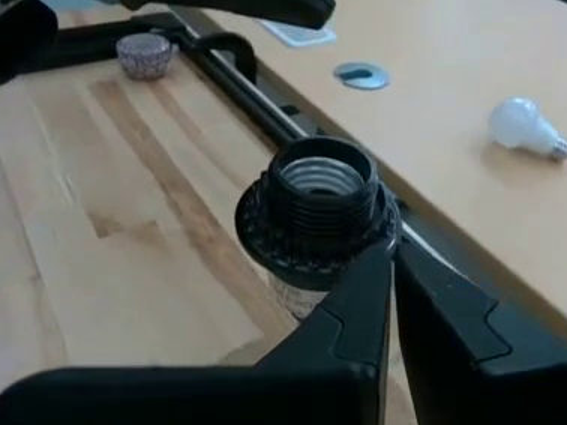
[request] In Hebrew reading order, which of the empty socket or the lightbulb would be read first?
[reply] The lightbulb.
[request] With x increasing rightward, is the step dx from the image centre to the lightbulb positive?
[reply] Yes.
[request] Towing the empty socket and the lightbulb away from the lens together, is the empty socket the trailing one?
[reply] Yes.
